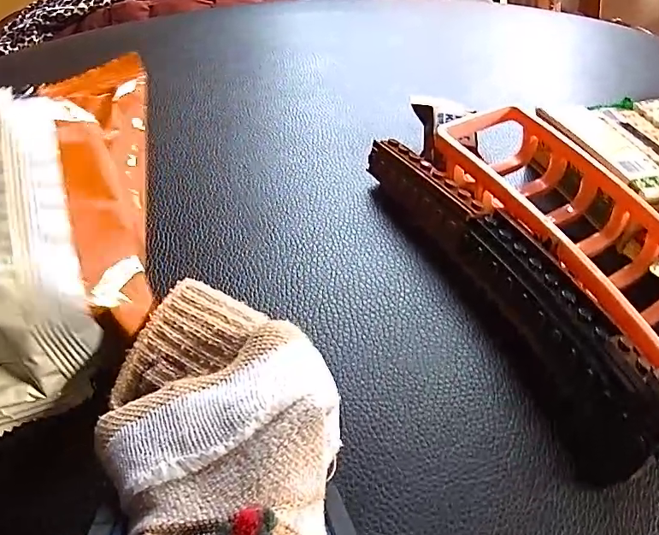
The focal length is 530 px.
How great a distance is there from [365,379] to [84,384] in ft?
0.27

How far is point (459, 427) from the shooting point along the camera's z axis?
0.479 feet

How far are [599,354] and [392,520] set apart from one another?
0.07 m

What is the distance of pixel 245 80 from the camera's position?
0.32 m

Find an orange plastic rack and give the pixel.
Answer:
(589, 226)

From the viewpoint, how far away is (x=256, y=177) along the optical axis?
9.34 inches

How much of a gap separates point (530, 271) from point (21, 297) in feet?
0.47

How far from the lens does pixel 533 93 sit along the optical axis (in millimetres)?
309

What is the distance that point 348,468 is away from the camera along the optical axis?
0.447 ft

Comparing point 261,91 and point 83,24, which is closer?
point 261,91

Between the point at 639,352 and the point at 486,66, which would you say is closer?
the point at 639,352

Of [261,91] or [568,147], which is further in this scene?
[261,91]

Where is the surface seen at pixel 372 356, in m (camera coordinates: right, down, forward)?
(0.014, 0.028, 0.164)

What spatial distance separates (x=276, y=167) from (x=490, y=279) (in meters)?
0.12

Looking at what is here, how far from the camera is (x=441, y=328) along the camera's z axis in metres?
0.17

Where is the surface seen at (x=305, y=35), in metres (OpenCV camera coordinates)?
(-0.010, -0.178, 0.376)

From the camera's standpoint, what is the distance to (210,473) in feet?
0.29

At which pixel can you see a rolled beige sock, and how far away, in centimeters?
[221,500], 8.4 centimeters

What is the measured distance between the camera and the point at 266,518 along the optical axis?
82mm

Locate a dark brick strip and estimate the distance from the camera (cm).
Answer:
(529, 286), 15.7 cm
